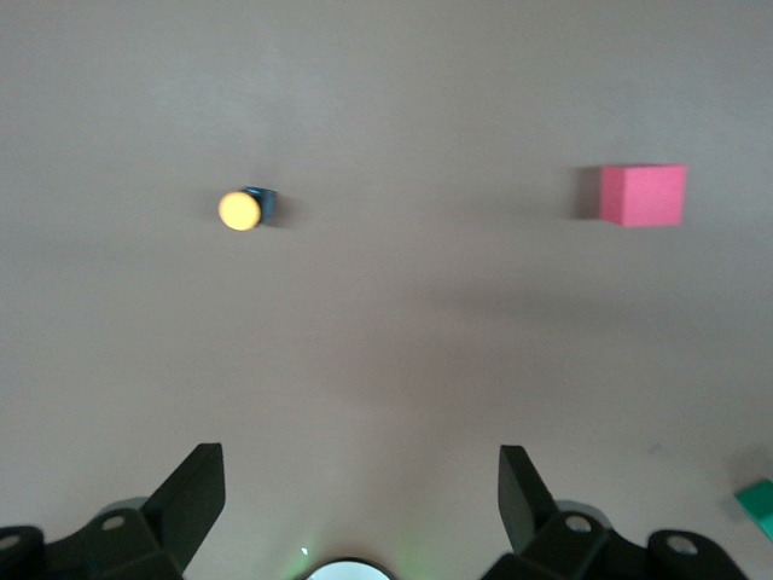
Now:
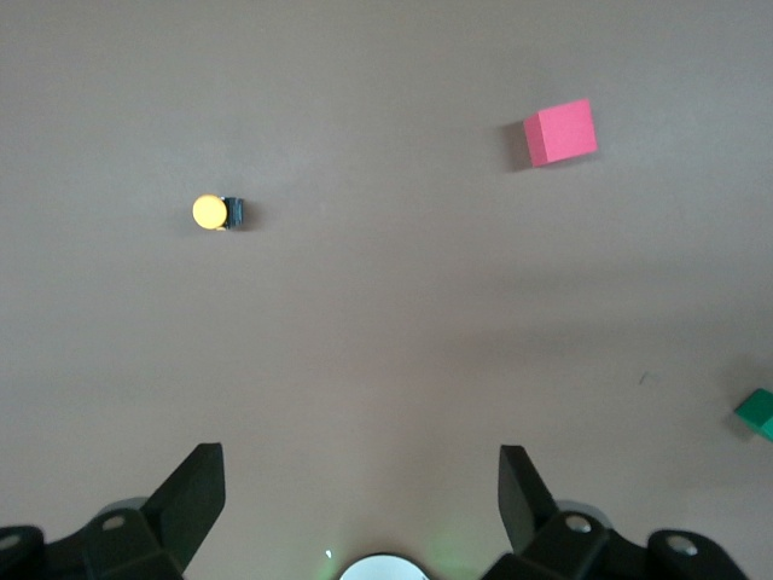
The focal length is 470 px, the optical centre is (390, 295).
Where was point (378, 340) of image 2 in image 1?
[394, 363]
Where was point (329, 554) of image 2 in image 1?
[305, 551]
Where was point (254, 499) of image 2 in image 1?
[238, 489]
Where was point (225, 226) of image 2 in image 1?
[254, 226]
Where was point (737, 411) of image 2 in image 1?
[737, 496]
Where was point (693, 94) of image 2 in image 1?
out of view
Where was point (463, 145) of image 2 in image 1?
[530, 180]
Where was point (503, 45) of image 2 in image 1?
[602, 75]
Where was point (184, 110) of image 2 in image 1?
[225, 78]
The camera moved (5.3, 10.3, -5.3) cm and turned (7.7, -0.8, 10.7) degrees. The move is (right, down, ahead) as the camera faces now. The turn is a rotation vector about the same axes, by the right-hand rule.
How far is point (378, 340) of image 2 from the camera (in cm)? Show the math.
In image 1: (394, 363)
Lens distortion: small
Without the rotation = (394, 363) rotated by (-7.7, 0.8, -10.7) degrees = (420, 426)
Disparity in y = 426 - 340 = 86 px
Pixels from centre = 426 - 295 = 131 px
Depth = (focal length * move down - pixels from centre * move ahead) / disparity = (470 * 10.3 - 131 * (-5.3)) / 86 = (4841 - (-694.3)) / 86 = 5535.3 / 86 = 64.4 cm
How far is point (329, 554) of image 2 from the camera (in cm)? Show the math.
In image 1: (305, 551)
Lens distortion: small
Without the rotation = (305, 551) rotated by (-7.7, 0.8, -10.7) degrees = (364, 651)
Disparity in y = 651 - 554 = 97 px
Pixels from centre = 651 - 295 = 356 px
Depth = (focal length * move down - pixels from centre * move ahead) / disparity = (470 * 10.3 - 356 * (-5.3)) / 97 = (4841 - (-1886.8)) / 97 = 6727.8 / 97 = 69.4 cm
